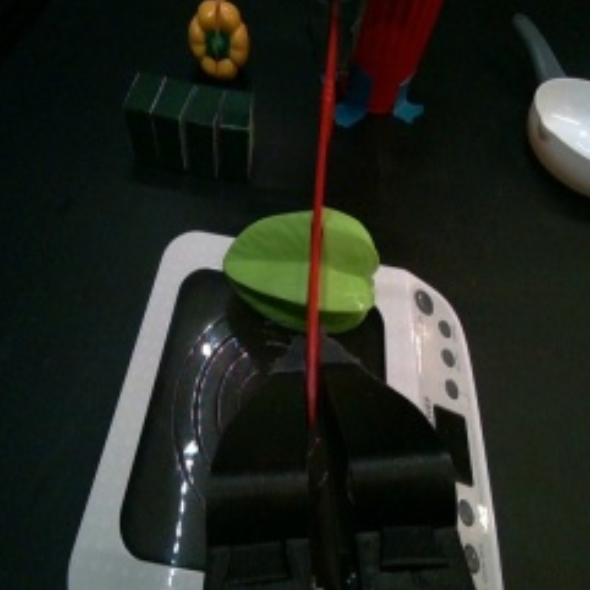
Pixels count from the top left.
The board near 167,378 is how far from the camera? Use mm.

212 mm

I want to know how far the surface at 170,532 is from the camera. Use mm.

178 mm

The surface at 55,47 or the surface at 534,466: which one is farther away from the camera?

the surface at 55,47

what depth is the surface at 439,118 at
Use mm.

399 mm

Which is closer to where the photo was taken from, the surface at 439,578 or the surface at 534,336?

the surface at 439,578

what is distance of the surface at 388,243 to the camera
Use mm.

308 mm

